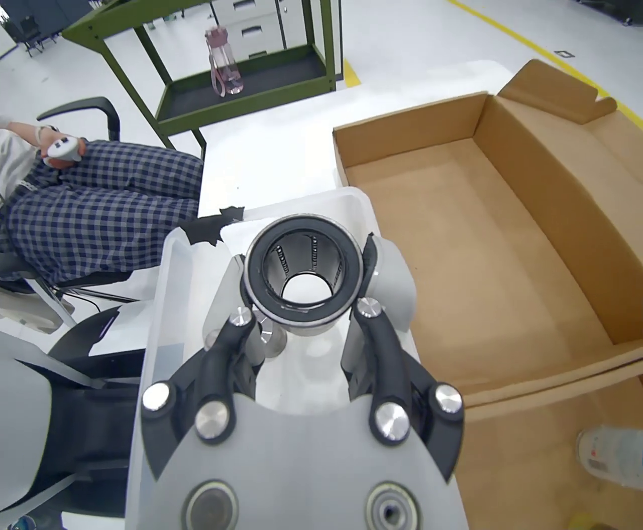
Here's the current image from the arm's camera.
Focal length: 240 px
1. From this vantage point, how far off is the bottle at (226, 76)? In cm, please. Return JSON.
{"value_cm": 87.0}
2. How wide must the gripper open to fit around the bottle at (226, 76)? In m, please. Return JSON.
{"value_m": 0.090}
